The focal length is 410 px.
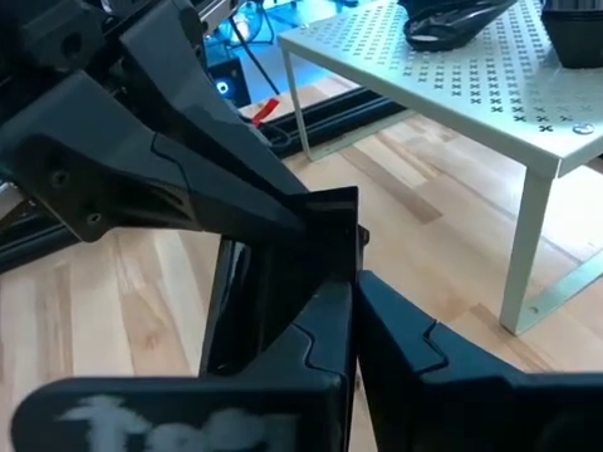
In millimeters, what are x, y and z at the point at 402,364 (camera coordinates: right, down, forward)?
(16, 22, 64)

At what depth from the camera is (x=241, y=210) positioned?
0.12m

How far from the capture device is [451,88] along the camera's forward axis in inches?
10.18

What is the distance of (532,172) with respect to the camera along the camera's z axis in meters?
0.20

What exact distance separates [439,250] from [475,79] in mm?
152

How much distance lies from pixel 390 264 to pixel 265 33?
11.614 feet

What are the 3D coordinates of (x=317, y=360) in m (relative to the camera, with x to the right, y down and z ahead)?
(0.002, 0.020, 0.061)

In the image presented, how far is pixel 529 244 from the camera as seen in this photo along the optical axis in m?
0.23

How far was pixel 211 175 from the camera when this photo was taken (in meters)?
0.12

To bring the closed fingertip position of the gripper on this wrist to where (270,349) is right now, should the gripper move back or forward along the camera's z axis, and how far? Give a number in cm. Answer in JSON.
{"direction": "back", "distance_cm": 4.3}

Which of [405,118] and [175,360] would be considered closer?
[175,360]

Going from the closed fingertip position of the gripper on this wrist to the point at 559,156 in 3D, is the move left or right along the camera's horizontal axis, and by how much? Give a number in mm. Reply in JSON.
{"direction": "right", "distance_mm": 107}

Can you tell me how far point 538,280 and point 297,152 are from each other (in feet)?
1.04

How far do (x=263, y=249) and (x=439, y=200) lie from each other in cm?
31.6

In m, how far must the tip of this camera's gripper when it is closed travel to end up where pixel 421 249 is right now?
0.27

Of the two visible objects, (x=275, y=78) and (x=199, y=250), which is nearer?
(x=199, y=250)

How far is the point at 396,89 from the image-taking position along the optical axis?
0.900ft

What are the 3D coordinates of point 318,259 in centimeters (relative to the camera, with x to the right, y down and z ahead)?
(0.5, 1.0, 12.1)

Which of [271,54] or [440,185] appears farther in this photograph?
[271,54]

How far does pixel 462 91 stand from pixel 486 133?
4.8 centimetres

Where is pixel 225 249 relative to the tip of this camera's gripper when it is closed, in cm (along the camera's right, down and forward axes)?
(-4.1, -1.0, 2.8)

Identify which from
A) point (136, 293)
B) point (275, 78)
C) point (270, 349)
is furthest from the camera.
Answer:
point (275, 78)

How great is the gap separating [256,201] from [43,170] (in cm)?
5.5

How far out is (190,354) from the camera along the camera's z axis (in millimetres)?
326

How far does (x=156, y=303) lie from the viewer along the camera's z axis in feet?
1.23

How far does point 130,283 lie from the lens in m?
0.40

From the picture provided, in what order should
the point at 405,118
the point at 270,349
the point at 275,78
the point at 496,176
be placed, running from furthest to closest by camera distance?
the point at 275,78, the point at 405,118, the point at 496,176, the point at 270,349
